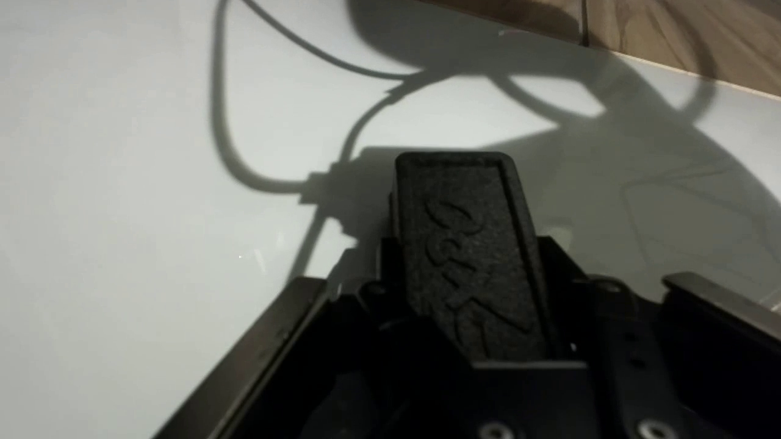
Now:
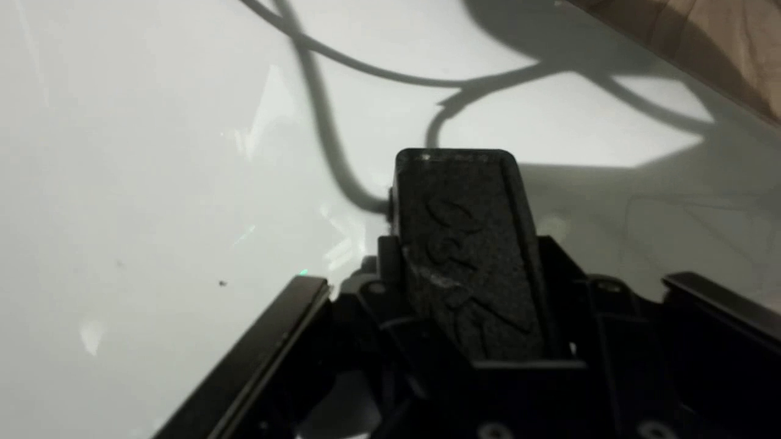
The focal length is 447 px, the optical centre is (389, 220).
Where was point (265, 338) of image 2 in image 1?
on the gripper
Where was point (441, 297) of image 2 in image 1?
moved
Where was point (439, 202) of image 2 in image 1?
moved
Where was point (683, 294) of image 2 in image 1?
on the gripper
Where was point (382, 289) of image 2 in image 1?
on the gripper
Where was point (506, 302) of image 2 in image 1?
moved
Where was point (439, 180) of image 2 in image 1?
moved
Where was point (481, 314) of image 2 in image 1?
moved
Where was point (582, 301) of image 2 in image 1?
on the gripper
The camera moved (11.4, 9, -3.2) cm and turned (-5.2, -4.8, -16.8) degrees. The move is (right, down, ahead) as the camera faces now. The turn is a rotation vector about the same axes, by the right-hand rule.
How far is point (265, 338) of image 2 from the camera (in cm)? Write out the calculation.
In image 1: it moves with the camera, so can't triangulate
Depth ≈ 10.0 cm
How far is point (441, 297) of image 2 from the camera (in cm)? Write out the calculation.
In image 1: it moved, so can't triangulate
Depth ≈ 13.5 cm
